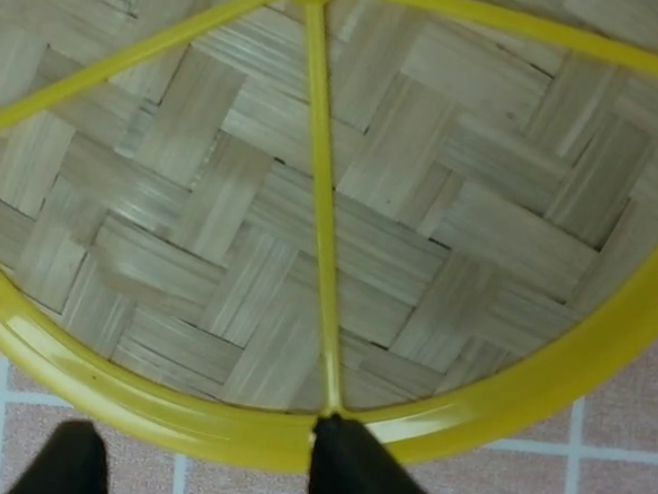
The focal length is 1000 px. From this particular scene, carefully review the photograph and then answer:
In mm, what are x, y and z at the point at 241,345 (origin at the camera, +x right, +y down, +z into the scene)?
(-20, 23, 236)

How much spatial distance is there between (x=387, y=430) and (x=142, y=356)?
0.060 metres

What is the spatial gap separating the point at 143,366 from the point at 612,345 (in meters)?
0.109

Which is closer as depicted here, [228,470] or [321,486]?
[321,486]

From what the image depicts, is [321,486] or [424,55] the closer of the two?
[321,486]

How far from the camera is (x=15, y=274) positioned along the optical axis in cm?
23.5

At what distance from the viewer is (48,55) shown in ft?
0.759

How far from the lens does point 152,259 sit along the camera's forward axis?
0.233 m

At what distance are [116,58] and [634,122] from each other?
11.9cm

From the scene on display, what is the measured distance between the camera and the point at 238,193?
0.232 metres

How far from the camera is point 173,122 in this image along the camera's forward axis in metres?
0.230

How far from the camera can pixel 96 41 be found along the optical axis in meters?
0.229

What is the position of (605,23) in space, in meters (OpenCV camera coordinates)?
(0.062, -0.051, 0.241)

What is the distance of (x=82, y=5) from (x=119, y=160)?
0.123 feet

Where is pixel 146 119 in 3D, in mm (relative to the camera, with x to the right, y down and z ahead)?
(-42, -30, 230)

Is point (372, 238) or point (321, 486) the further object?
point (372, 238)

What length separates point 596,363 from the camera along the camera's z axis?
244mm

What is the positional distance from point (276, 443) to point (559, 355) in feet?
0.225

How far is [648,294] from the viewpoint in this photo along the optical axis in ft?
0.800

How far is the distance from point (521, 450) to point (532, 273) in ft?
0.155

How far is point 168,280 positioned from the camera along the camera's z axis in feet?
0.768
